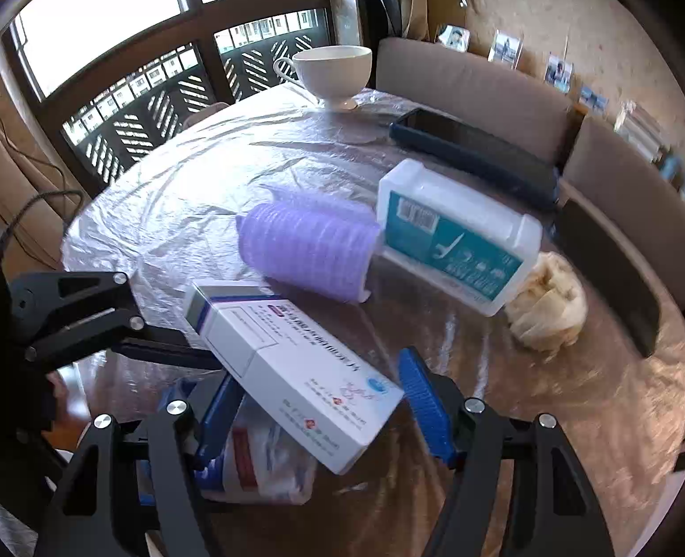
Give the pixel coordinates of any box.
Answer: (291, 369)
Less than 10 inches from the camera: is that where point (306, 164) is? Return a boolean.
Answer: true
